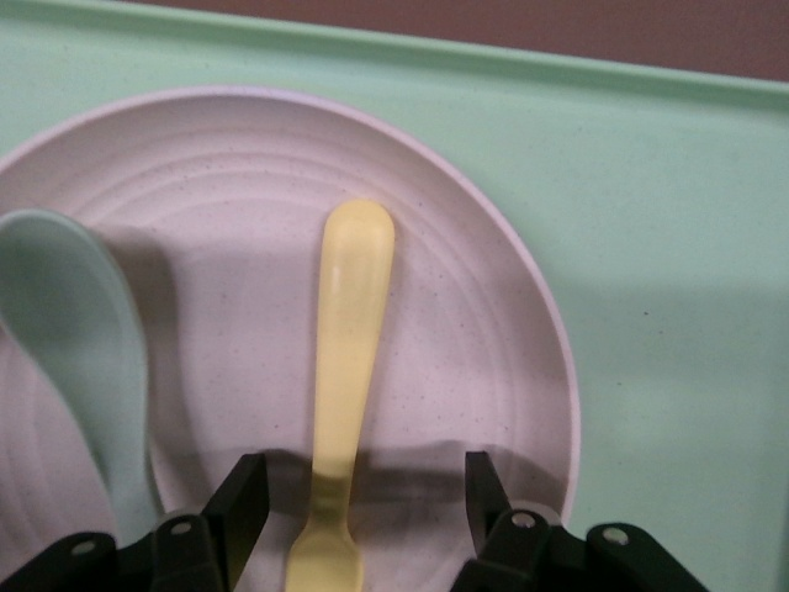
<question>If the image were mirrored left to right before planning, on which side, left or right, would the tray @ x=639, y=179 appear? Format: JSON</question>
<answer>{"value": "left"}</answer>
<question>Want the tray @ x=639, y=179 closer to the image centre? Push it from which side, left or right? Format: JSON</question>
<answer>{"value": "right"}</answer>
